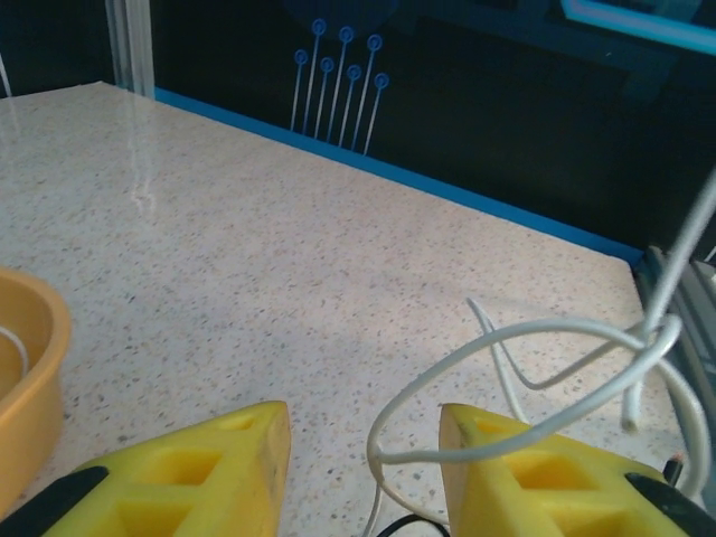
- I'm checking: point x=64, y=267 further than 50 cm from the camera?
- nope
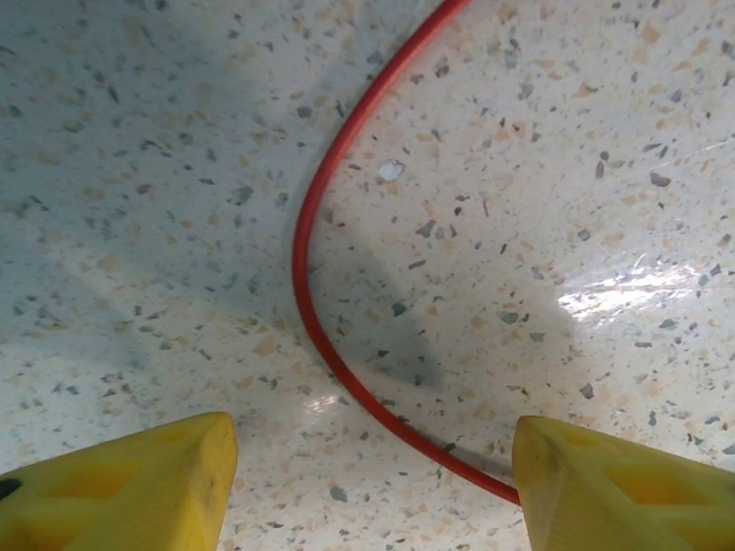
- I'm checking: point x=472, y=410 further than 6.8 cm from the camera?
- yep
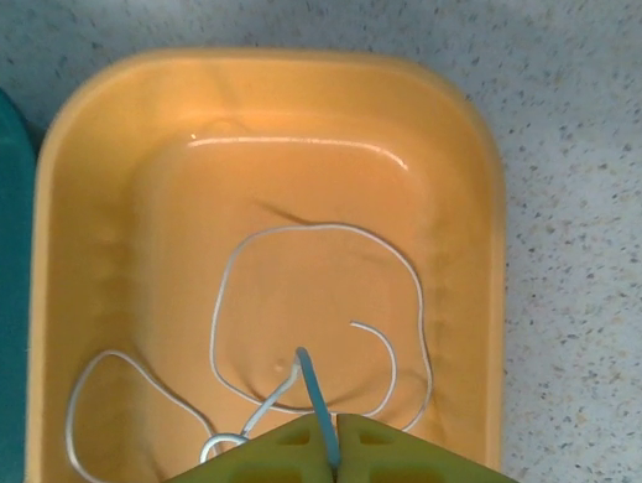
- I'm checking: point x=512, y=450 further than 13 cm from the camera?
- yep
